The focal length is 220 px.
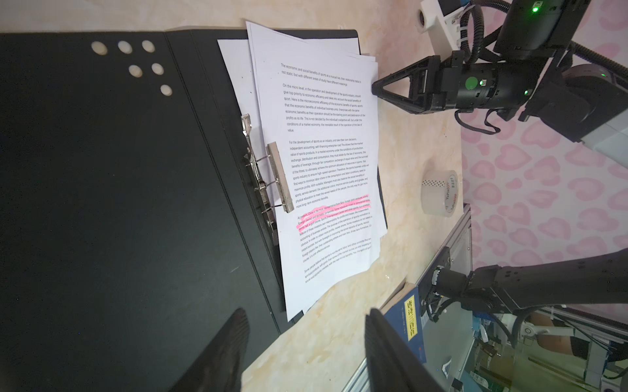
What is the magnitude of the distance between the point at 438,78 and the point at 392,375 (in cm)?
33.2

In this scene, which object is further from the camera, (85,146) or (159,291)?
(159,291)

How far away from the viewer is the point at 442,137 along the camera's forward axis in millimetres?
547

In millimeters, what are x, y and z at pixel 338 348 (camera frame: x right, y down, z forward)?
(50, 224, 346)

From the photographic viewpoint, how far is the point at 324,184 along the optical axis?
11.52 inches

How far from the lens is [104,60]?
0.152 metres

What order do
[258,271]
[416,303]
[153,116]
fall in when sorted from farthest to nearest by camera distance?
[416,303] > [258,271] > [153,116]

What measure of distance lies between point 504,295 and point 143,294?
0.575 meters

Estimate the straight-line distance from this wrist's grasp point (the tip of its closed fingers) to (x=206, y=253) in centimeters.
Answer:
14.5

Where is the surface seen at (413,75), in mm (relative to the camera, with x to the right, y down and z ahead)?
(155, -163, 318)

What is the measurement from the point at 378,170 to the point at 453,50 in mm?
180

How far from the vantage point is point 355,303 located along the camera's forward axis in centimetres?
36.6

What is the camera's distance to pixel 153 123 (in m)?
0.173

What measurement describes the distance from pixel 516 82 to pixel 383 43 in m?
0.191

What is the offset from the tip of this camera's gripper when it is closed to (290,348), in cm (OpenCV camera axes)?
(-1.9, 13.3, 18.9)

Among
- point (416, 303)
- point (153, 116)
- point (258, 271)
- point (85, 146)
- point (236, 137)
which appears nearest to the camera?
point (85, 146)

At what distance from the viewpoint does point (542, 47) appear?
259 millimetres

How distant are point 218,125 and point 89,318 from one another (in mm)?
167

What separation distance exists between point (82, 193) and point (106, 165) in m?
0.022

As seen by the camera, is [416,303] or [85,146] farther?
[416,303]

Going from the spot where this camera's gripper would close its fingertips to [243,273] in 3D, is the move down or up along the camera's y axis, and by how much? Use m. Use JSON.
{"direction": "down", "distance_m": 0.025}

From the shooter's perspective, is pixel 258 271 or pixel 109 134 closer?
pixel 109 134

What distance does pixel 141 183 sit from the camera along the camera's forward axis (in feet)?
0.560

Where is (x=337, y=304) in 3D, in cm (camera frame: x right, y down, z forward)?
(4.6, 15.5, 33.5)

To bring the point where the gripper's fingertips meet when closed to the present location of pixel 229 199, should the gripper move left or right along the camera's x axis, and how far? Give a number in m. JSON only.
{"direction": "left", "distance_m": 0.074}

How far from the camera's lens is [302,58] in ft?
0.841

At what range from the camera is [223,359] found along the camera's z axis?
6.7 cm
